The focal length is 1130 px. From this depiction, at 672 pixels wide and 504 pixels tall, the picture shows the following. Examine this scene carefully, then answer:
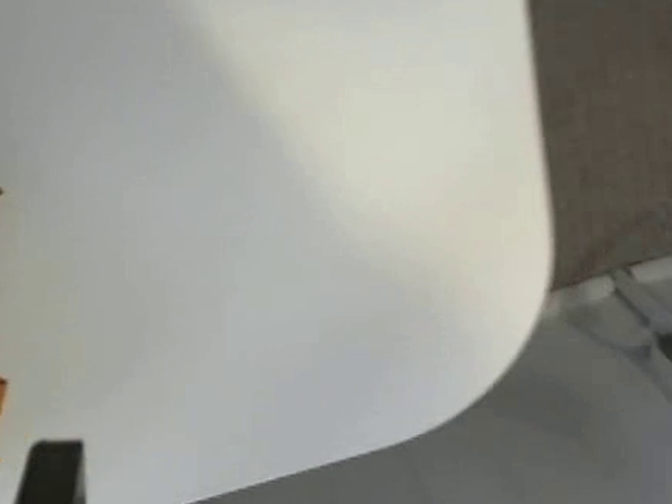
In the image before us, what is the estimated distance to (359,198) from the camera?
1.419 feet

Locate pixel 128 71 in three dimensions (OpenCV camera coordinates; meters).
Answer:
(-0.073, -0.063, 0.395)

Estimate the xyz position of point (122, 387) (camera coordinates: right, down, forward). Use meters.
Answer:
(-0.086, 0.055, 0.447)

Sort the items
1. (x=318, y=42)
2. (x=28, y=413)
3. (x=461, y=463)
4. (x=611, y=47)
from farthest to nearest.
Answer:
(x=611, y=47) → (x=461, y=463) → (x=28, y=413) → (x=318, y=42)

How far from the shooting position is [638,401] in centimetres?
115.8

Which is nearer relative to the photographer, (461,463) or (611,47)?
(461,463)

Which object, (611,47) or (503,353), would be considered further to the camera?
(611,47)

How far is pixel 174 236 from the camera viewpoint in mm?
424

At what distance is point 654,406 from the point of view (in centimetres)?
114.6

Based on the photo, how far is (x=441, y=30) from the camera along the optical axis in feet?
1.361

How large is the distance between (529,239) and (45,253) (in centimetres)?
18.6

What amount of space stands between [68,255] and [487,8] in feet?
0.571

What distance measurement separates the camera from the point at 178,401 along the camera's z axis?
1.489ft

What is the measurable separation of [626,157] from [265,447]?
98.5 centimetres

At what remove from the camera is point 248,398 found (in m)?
0.459

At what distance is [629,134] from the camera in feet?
4.451

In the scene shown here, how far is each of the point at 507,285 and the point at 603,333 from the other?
86.1 cm

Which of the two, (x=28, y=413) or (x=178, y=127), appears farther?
(x=28, y=413)

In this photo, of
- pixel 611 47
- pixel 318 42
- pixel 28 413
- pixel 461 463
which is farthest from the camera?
pixel 611 47

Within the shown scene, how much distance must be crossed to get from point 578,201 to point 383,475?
17.56 inches

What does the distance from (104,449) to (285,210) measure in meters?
0.127

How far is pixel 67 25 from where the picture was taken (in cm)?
38.5

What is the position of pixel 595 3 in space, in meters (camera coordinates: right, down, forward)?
(0.270, -0.261, 1.284)
